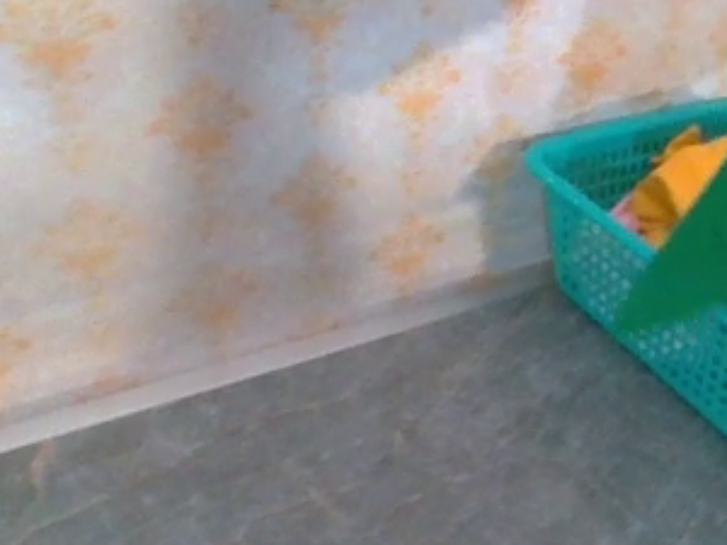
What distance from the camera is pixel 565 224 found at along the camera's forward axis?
650 millimetres

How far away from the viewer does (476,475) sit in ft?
1.821

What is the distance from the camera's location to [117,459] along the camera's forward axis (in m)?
0.553

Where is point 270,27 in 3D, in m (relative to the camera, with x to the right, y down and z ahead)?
(-0.050, -0.134, 0.542)

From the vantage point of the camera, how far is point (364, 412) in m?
0.594

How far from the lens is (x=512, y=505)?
0.536 meters

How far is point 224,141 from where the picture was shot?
1.857ft

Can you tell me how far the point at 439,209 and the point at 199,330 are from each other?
185 millimetres

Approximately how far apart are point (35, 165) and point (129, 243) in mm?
73

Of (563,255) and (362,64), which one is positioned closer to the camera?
(362,64)

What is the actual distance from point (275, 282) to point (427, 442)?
15.1 centimetres

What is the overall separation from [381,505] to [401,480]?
22 millimetres

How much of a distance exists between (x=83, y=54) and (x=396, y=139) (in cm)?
20.5

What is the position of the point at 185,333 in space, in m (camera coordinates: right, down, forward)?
(-0.113, 0.040, 0.626)

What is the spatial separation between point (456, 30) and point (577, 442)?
268 mm

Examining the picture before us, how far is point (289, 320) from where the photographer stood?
0.664 m

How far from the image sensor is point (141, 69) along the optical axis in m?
0.520

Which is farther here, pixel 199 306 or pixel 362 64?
pixel 199 306

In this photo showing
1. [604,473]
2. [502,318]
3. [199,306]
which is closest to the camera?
[604,473]

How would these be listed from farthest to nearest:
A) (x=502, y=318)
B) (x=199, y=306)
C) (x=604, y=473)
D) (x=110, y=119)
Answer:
(x=502, y=318)
(x=199, y=306)
(x=604, y=473)
(x=110, y=119)

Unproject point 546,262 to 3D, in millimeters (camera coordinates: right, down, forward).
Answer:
(144, -7, 738)

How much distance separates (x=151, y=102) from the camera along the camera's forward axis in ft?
1.750
